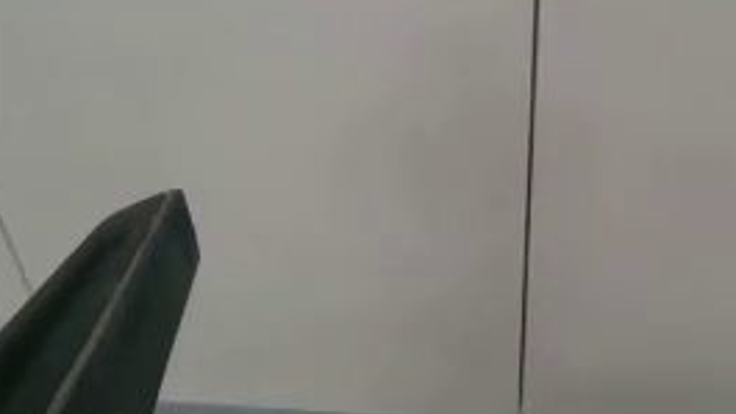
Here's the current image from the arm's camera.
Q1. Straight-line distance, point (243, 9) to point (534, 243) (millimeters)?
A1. around 248 mm

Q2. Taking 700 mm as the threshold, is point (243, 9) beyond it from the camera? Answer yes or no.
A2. no

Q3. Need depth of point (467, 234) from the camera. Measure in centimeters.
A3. around 63.1 cm

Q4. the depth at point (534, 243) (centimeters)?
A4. around 62.3 cm

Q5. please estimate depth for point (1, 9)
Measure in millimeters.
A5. around 592 mm

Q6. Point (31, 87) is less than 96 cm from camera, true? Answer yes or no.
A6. yes

